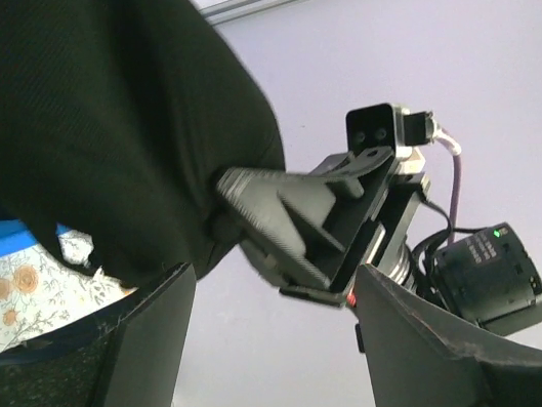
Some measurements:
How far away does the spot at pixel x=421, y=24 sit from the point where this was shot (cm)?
roughly 71.1cm
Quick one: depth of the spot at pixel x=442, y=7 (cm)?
roughly 70.1cm
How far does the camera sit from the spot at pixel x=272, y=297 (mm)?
roughly 778mm
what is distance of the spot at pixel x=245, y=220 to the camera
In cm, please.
roughly 18.9cm
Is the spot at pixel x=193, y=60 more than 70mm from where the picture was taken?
yes
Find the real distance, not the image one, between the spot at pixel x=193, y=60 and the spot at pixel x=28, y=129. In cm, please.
roughly 6.4cm
